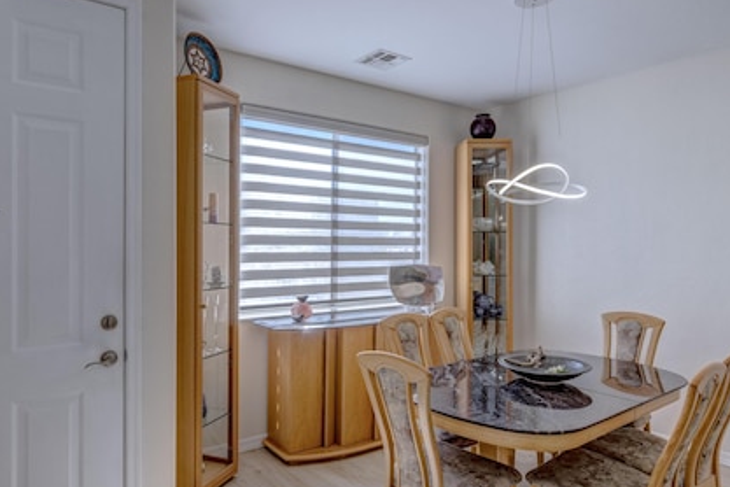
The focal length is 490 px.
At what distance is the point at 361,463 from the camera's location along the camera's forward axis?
320 centimetres

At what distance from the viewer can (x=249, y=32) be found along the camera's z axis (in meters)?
2.96

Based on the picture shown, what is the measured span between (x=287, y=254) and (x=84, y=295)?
169 cm

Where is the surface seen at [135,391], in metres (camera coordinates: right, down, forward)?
(-1.01, 0.64, 2.06)

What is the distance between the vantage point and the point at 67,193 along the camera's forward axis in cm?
190

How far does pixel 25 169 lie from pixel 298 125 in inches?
79.2

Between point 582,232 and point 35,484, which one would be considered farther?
point 582,232

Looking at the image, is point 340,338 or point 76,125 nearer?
point 76,125

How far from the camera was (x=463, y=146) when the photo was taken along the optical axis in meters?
4.38

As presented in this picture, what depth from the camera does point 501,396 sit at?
2183 mm

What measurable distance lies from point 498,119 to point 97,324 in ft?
12.7

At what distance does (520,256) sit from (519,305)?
44 cm

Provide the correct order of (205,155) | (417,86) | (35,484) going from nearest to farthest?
(35,484)
(205,155)
(417,86)

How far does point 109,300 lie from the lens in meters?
2.01

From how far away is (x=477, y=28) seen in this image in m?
2.97

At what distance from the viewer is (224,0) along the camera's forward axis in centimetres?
257

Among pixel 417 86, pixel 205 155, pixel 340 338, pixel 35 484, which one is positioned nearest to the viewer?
pixel 35 484

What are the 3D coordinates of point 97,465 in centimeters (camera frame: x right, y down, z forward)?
(-113, 93, 197)

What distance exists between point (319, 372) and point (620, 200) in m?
2.61

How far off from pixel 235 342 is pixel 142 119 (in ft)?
4.67

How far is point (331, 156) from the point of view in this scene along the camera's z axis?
12.4ft

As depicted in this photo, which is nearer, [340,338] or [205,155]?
[205,155]

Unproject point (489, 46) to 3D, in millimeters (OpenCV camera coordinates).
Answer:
(794, -1285, 3234)
